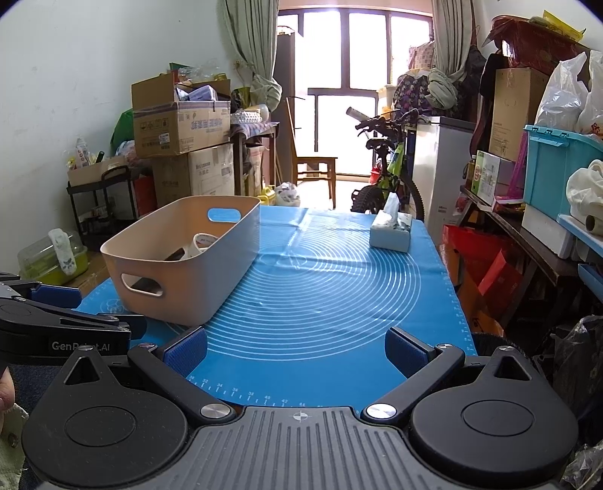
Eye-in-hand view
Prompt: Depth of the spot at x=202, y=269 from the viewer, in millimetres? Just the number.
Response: 345

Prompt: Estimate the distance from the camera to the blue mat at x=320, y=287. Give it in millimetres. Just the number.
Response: 480

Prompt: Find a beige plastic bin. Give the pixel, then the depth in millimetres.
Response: x=177, y=264, 316 millimeters

